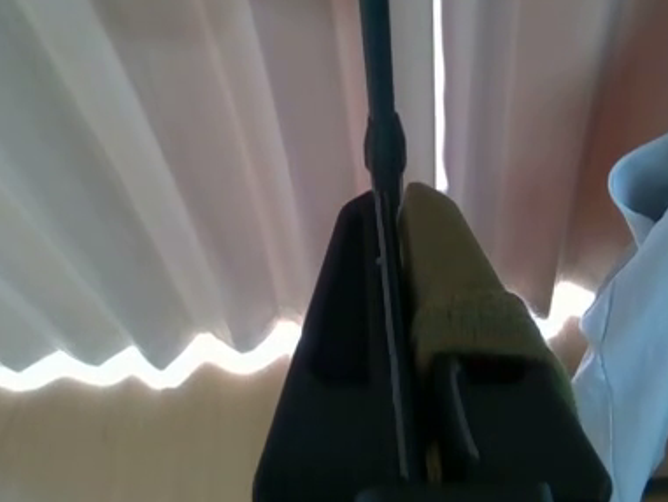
### The spot at (593, 53) and the spot at (81, 446): how much farther off is the second one in cm?
47.4 cm

### Tell me how far into the scene the spot at (21, 436) sits, measured from the camera. Answer in cm.
123.3 cm

### How far from the camera would you say the spot at (63, 330) is in cm?
119.8 cm

### From where this photo was taken, how far away is the spot at (0, 186) in cm?
89.3 cm

